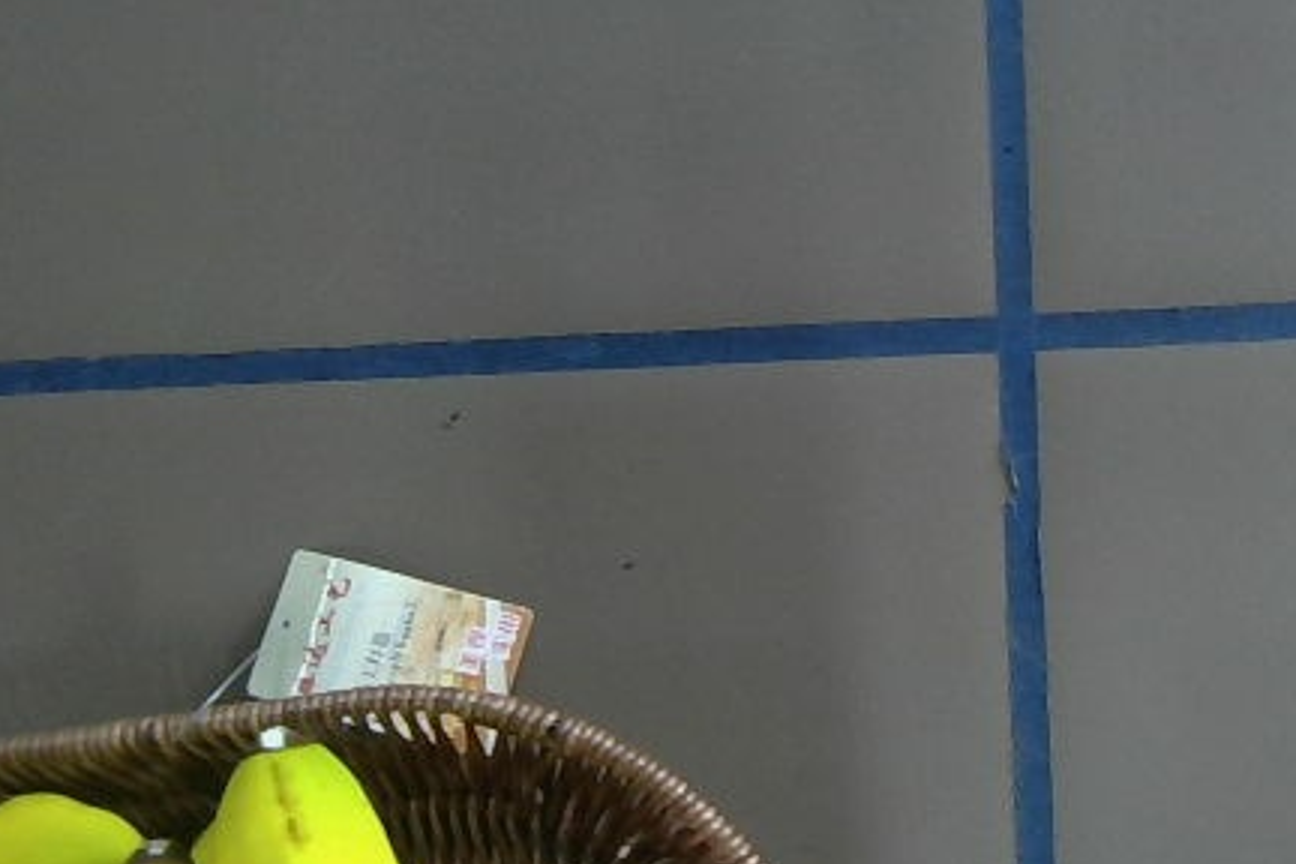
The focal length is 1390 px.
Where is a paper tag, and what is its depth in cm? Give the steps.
Position in the image: (355, 622)
Edges: (270, 619), (508, 683)
Size in pixels = √((508 − 270)² + (683 − 619)²) = 246 px
True size ≈ 7.1 cm
Depth = focal length × true size ÷ size in pixels = 1390 × 7.1 ÷ 246 = 40.1 cm
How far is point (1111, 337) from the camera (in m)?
0.37
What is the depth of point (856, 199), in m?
0.38
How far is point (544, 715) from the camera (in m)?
0.34
